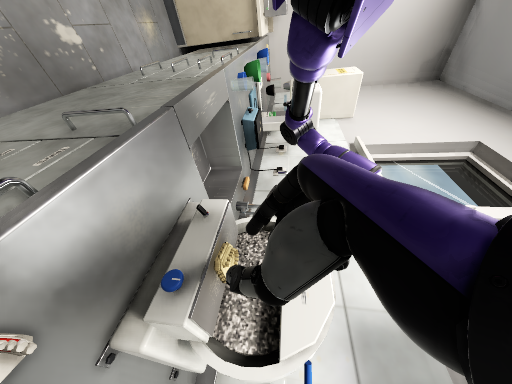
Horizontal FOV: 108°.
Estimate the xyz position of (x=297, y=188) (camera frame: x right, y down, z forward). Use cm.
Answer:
(5.1, -0.4, 23.2)

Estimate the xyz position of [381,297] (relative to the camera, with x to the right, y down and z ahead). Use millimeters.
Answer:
(59, 49, 88)

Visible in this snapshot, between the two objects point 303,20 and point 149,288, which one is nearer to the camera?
point 149,288

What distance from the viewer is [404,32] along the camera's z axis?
2083 millimetres

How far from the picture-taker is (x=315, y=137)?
2.581 feet

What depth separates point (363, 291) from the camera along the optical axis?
0.684 m

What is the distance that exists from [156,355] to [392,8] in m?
3.177

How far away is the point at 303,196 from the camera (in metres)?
0.248

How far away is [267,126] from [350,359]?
1281mm

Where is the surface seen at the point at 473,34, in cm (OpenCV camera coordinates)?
(217.5, -157.5, 188.3)

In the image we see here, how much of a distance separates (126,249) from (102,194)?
102 millimetres

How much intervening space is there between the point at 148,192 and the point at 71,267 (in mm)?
160

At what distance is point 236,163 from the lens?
106.2 cm

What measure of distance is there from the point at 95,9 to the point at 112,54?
0.222 metres

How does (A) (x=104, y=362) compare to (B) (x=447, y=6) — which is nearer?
(A) (x=104, y=362)

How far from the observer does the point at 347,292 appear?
2.256 feet

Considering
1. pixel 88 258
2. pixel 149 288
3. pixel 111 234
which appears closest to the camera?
pixel 88 258

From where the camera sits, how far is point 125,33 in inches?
53.02

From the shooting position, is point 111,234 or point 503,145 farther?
point 503,145

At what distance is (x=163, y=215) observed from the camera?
40.8 cm

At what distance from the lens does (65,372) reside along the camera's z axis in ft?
0.758

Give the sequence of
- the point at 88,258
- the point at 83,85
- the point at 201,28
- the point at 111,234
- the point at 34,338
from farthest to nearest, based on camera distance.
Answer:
the point at 201,28, the point at 83,85, the point at 111,234, the point at 88,258, the point at 34,338

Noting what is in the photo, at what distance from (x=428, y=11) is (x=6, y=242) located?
331.1cm
